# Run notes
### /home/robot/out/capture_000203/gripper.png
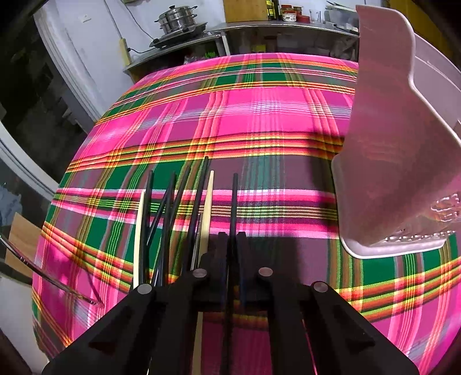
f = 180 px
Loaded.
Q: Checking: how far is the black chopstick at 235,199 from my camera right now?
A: ~14.5 cm
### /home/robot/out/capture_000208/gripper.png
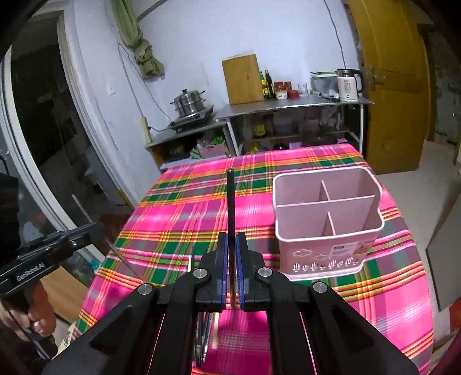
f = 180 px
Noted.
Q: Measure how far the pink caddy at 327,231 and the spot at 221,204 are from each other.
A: ~29.0 cm
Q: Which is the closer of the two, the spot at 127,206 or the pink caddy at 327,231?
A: the pink caddy at 327,231
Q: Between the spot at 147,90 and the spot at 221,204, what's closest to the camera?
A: the spot at 221,204
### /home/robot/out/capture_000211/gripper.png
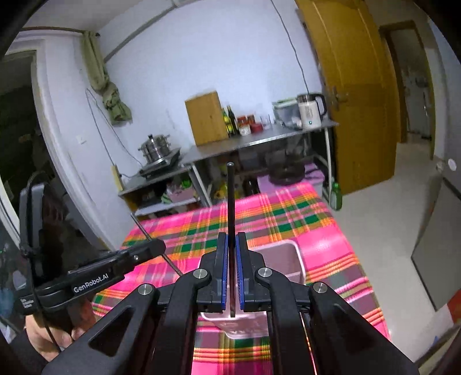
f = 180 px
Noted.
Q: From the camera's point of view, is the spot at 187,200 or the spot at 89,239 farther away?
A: the spot at 89,239
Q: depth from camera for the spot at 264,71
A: ~130.7 cm
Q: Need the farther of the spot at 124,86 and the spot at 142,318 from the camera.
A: the spot at 124,86
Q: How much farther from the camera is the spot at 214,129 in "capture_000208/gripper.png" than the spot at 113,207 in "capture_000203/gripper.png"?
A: 111.3 cm
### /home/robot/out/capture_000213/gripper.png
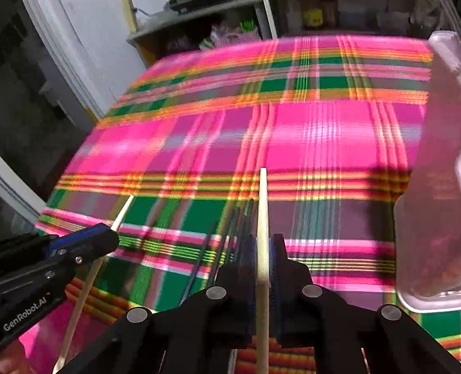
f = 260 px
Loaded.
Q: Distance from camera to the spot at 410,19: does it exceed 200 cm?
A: no
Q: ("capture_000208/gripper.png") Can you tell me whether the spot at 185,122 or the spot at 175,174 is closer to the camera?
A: the spot at 175,174
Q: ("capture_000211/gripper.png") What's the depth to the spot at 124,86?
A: ~134.5 cm
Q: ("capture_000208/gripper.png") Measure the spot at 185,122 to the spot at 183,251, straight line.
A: ~114.0 cm
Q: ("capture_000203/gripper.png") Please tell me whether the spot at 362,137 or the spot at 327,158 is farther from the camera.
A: the spot at 327,158
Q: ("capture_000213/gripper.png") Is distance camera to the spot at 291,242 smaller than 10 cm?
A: no
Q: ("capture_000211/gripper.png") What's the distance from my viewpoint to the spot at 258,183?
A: ~150.7 cm
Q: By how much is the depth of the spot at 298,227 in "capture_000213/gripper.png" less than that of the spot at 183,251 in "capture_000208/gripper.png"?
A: 17.2 cm
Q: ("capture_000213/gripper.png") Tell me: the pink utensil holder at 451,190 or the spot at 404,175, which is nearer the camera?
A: the pink utensil holder at 451,190
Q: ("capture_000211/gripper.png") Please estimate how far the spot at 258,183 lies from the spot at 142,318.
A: ~148.8 cm
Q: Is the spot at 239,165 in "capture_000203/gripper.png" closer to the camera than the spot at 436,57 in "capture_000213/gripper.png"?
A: no
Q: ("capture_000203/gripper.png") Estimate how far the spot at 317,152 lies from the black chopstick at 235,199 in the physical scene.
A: ~9.0 cm
